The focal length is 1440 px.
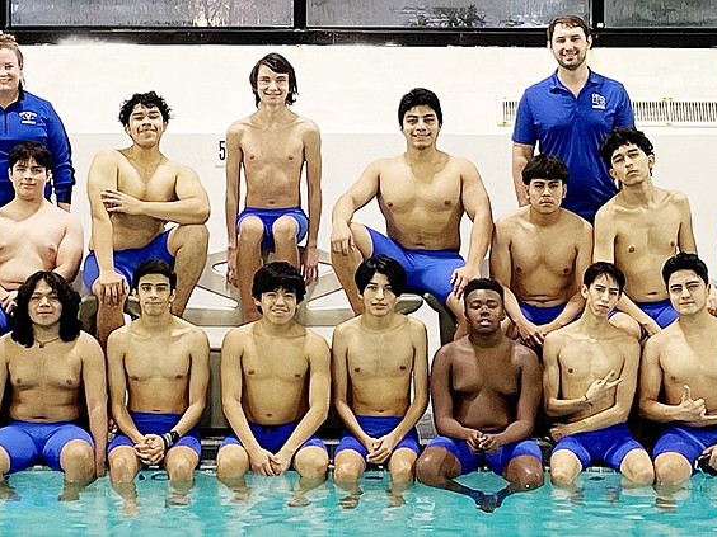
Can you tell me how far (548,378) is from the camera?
6155mm

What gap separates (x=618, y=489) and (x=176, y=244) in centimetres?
223

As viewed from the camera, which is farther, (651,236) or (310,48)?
(310,48)

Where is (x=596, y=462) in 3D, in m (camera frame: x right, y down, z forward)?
(1.00, 0.82, 6.12)

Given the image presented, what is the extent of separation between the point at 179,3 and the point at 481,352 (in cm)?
420

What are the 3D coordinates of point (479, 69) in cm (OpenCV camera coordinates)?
(78, -129, 934)

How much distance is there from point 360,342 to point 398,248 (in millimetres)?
693

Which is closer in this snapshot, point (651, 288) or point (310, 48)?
point (651, 288)

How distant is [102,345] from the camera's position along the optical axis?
6.36 m

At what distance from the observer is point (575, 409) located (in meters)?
6.09

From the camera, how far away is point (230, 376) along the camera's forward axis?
20.0 feet

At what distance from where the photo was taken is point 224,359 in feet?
20.2

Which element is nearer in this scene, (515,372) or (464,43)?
(515,372)

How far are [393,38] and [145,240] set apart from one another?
3309 mm

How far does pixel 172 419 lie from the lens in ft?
20.0

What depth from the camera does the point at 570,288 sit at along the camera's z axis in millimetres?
6520

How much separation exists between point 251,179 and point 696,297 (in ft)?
6.90

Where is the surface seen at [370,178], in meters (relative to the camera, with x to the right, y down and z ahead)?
(0.06, -0.42, 6.77)

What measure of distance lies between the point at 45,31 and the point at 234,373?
4.01 m

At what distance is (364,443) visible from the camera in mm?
6036

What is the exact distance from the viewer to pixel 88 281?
6.53 metres
